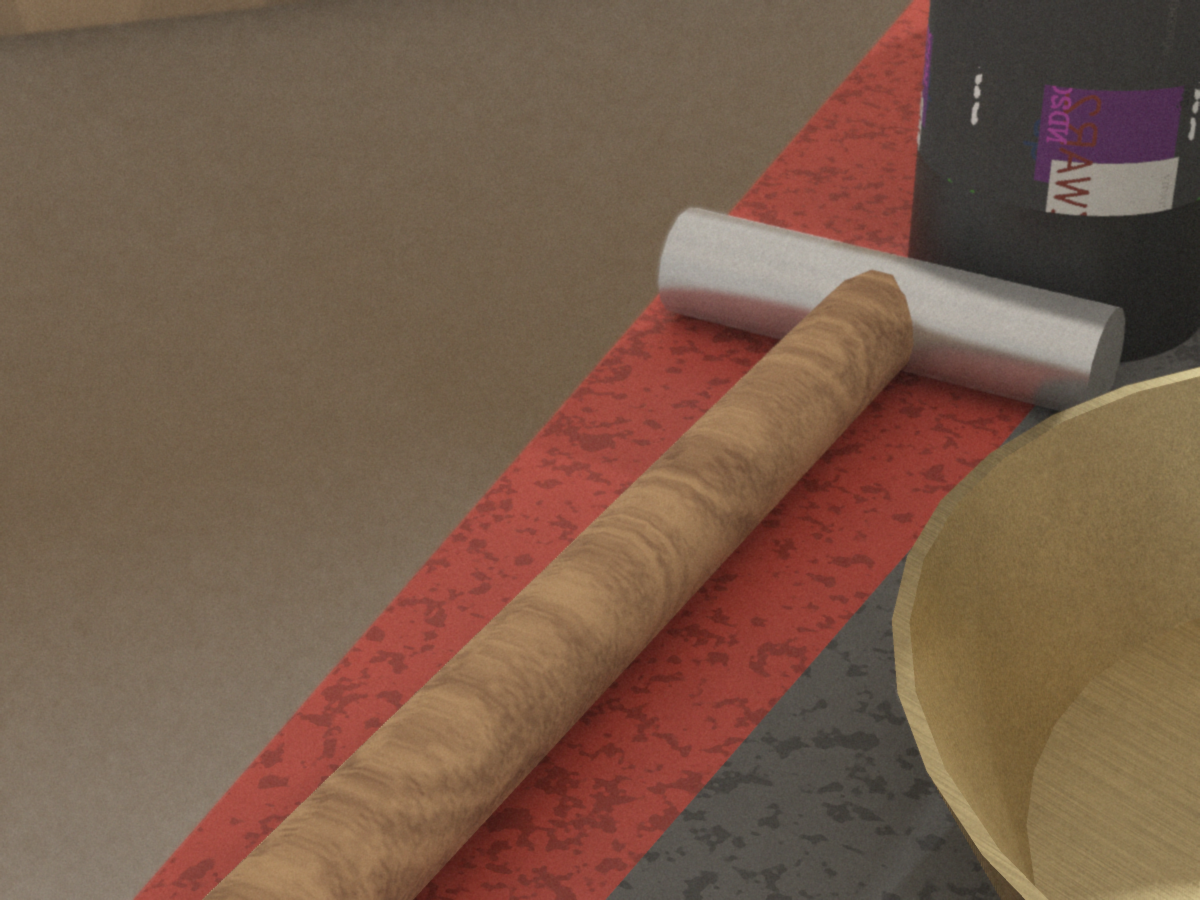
What depth does the camera see the hammer at column 671, row 529 at, in feet? Digits only. 1.6
Distance of point column 187, row 387 from the lens, in feet? Digits only. 8.3
What distance is there between point column 1017, row 52 and the hammer at column 671, row 529, in feet? Digits only. 0.5
What's the camera depth reading for point column 121, row 105, in feet? Digits only. 10.5
Between point column 397, row 260 and point column 642, row 561, what's closest to the camera? point column 642, row 561
depth from camera for point column 850, row 6
Answer in feet. Digits only. 11.7
What distance separates point column 662, row 768 from the camera, in feet? Digits only. 1.5
Camera distance of point column 1017, row 52, in feet? Digits only. 1.8
